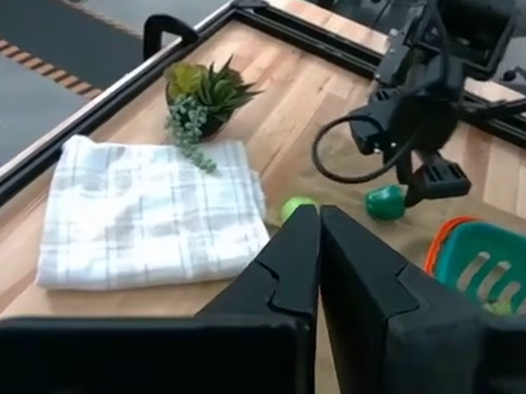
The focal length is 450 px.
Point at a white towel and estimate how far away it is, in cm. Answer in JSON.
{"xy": [154, 223], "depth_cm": 51.5}
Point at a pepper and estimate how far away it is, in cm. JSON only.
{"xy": [383, 201], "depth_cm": 59.7}
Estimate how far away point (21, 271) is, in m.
0.46
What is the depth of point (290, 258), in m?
0.07
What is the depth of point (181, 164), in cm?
58.3
